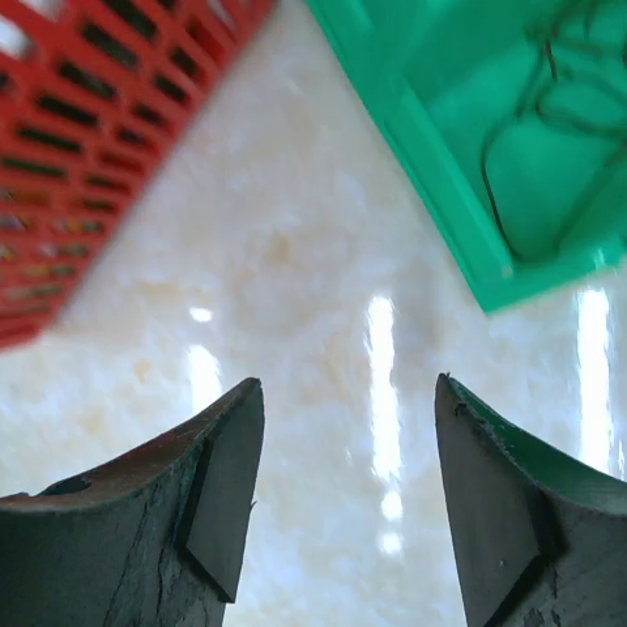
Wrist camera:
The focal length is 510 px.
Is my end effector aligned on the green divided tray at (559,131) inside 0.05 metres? no
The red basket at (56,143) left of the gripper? yes
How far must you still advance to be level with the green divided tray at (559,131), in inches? 5.9 inches
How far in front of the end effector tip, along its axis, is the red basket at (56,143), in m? 0.112 metres
